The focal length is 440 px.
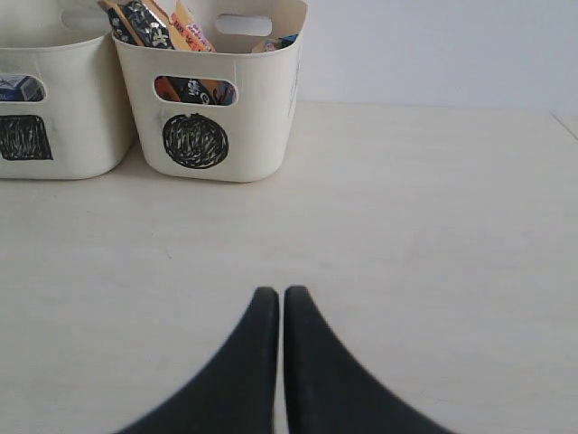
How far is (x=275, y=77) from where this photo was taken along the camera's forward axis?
16.26 inches

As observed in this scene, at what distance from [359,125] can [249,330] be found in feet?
1.793

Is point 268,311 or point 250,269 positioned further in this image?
point 250,269

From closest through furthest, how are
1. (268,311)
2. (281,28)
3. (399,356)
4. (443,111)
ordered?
(268,311)
(399,356)
(281,28)
(443,111)

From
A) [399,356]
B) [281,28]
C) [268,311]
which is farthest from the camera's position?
[281,28]

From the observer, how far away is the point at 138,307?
0.343 m

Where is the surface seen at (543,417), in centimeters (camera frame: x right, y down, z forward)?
(16.1, 13.8, 28.2)

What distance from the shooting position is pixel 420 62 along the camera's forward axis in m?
0.623

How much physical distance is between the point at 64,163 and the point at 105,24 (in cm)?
24.5

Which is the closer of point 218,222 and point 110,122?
point 218,222

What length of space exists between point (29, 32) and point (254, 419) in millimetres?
679

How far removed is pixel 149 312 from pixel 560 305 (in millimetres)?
322

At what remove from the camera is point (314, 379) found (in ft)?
0.243

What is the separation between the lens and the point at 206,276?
1.221 feet

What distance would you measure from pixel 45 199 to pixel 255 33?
34.2 centimetres

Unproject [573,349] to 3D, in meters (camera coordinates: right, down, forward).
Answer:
(0.206, 0.109, 0.324)

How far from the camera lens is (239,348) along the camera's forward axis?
0.275 feet

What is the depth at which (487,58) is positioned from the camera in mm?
612

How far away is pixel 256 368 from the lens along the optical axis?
0.253 ft

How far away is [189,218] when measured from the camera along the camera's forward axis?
43.6cm

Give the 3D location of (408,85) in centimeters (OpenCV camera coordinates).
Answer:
(17.4, -16.2, 64.3)

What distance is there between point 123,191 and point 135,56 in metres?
0.141

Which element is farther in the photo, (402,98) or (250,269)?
(402,98)
